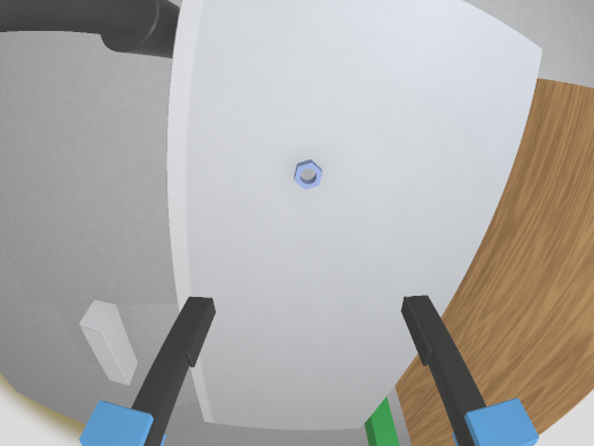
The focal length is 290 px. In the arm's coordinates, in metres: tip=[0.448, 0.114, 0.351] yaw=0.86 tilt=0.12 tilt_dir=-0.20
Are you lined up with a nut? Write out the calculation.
Nut: pixel (313, 179)
Spot straight below the gripper: (295, 158)
Error right in the image ≈ 0.023 m
Error up in the image ≈ -0.027 m
Image right, in the arm's axes = (cos(yaw), sin(yaw)) = (cos(0.86), sin(0.86)) = (0.652, 0.758)
Image up, in the arm's axes = (-sin(yaw), cos(yaw)) = (-0.758, 0.652)
Move = error right · image right + error up · image up = 0.023 · (0.652, 0.758) + (-0.027) · (-0.758, 0.652) = (0.035, 0.000) m
New position = tip + move = (0.448, 0.114) + (0.035, 0.000) = (0.483, 0.114) m
Length of the move = √(0.035² + 0.000²) = 0.035 m
Lined up (within 0.02 m)? 0.035 ≥ 0.02, so no
